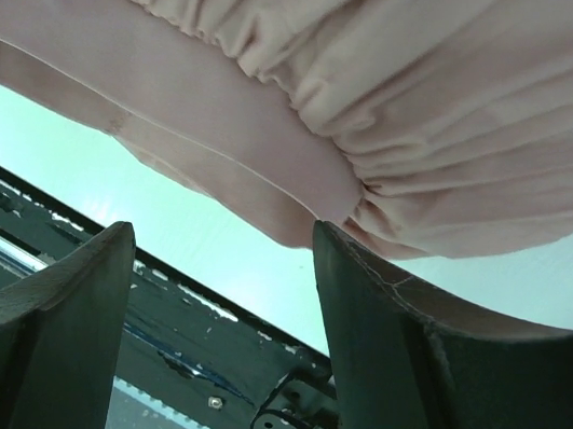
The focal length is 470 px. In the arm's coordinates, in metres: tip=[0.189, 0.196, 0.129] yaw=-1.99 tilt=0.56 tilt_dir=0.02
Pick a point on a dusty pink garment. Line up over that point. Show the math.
Dusty pink garment: at (401, 78)
Going straight down, the gripper lands at: (251, 177)
Offset right in the picture ≈ 0.056 m
Offset up in the picture ≈ 0.037 m
Picture right, in the arm's axes = (cos(yaw), sin(yaw)) = (cos(-1.99), sin(-1.99)) = (-0.407, -0.913)
Picture up, in the arm's axes = (-sin(yaw), cos(yaw)) = (0.913, -0.407)
Move = offset right × picture right + offset up × picture up = 0.056 × (-0.407, -0.913) + 0.037 × (0.913, -0.407) = (0.011, -0.066) m
Goal = tip + move = (0.189, 0.196) + (0.011, -0.066) = (0.200, 0.130) m
Distance to move = √(0.011² + (-0.066)²) = 0.067 m
Already lined up (within 0.02 m)? 0.067 ≥ 0.02, so no
